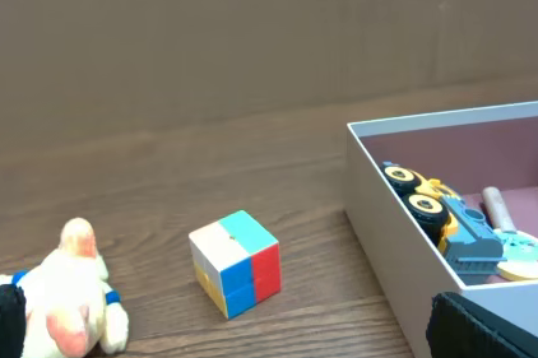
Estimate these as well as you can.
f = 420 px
How far away is the colour-block cube from the hand's fingertips (inches)? Format: JSON
Answer: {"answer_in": 7.8}
